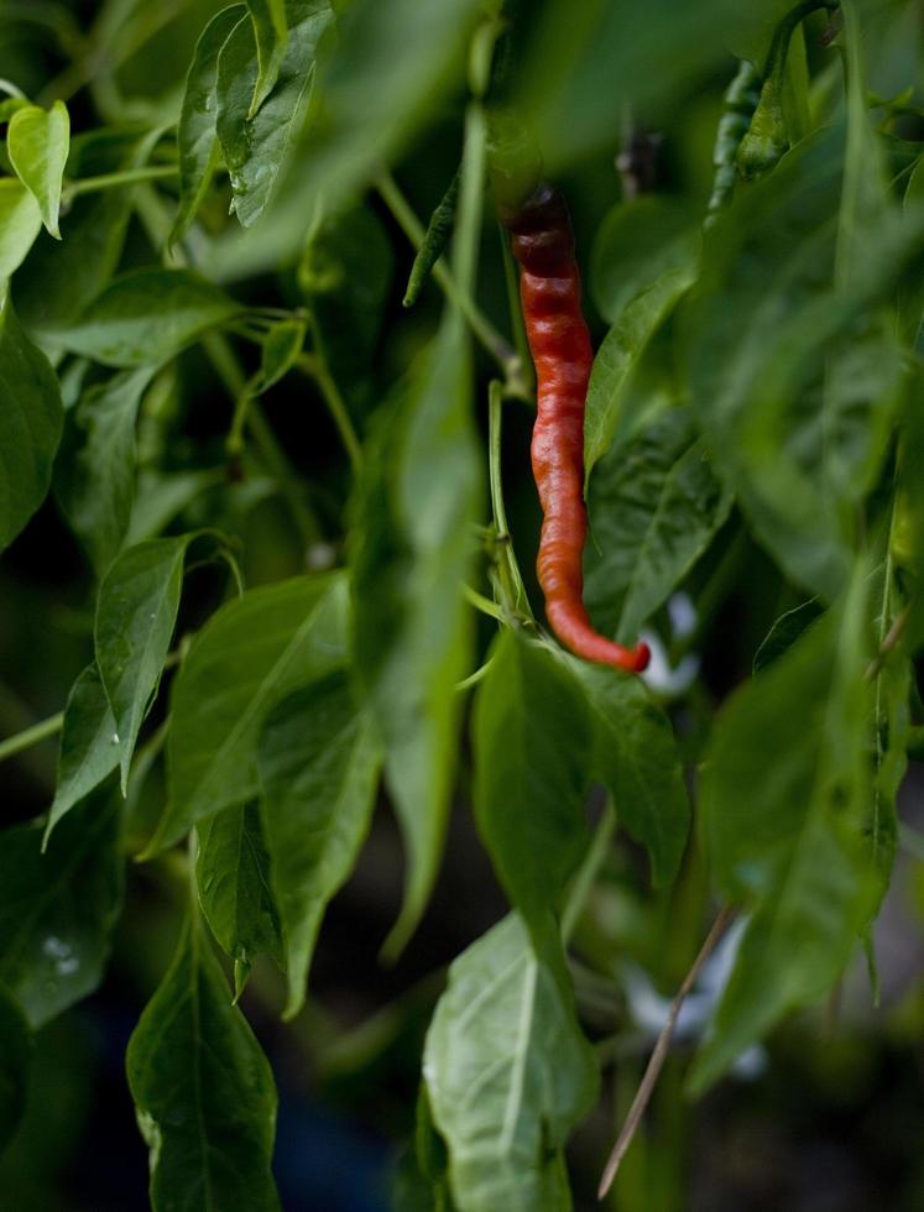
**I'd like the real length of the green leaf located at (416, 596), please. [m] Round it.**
0.11 meters

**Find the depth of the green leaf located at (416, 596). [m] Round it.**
0.33 meters

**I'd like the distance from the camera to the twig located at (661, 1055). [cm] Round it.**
45 centimeters

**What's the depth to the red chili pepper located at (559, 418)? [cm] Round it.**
48 centimeters

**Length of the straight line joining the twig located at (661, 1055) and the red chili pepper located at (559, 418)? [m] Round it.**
0.15 meters

